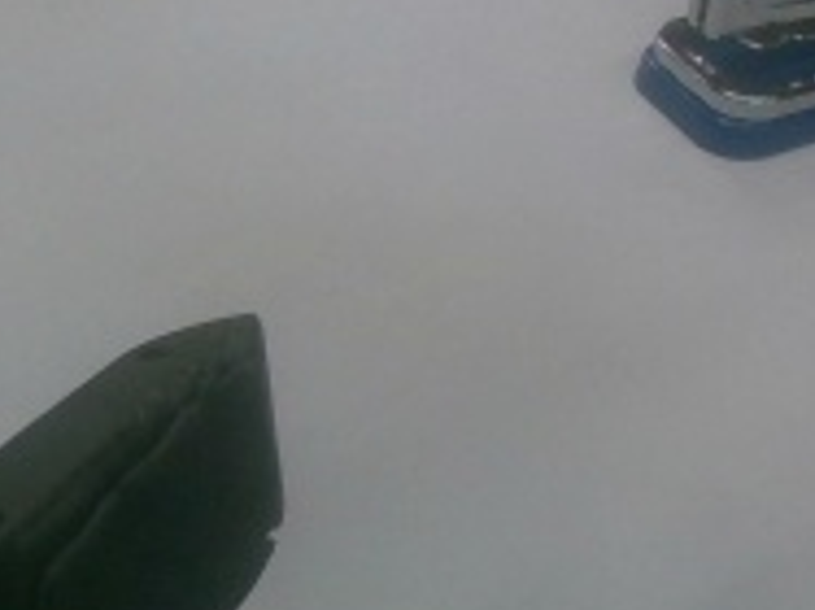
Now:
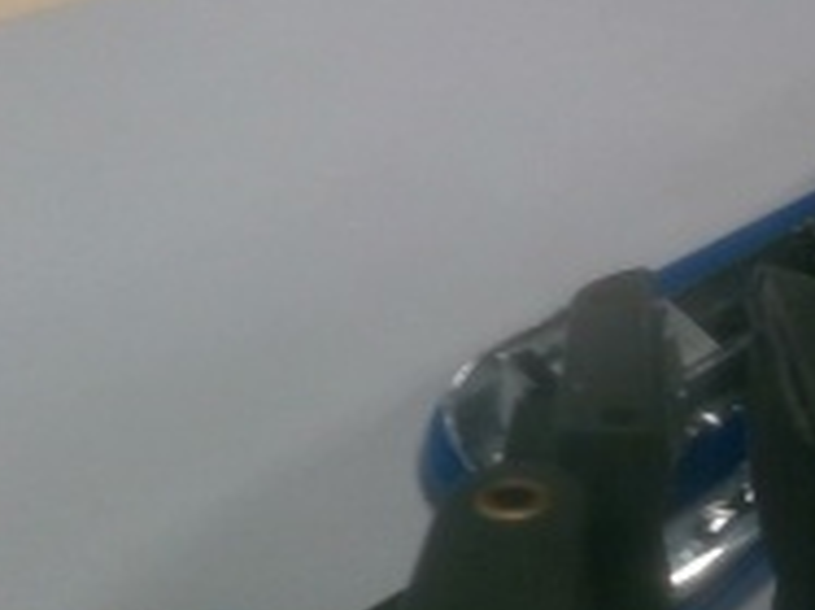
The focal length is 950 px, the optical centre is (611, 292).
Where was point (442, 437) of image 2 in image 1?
[649, 53]
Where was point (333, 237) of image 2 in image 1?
out of view
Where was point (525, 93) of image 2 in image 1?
out of view
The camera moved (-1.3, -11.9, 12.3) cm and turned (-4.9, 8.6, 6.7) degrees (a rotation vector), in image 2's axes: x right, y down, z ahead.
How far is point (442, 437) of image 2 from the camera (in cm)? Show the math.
Match in image 1: (649, 53)
Lens distortion: small
With the camera's turn undone = (649, 53) rotated by (4.9, -8.6, -6.7) degrees = (471, -32)
Parallax in y = -32 − 437 = -469 px
Pixels from centre = -32 − 292 = -324 px
Depth = (focal length × move down − pixels from centre × move ahead) / parallax = (950 × (-11.9) − (-324) × 12.3) / (-469) = (-11305 − (-3985.2)) / (-469) = -7319.8 / (-469) = 15.6 cm
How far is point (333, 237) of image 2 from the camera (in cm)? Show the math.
Match in image 1: out of view, so can't triangulate
Depth by eye ≈ 19.9 cm
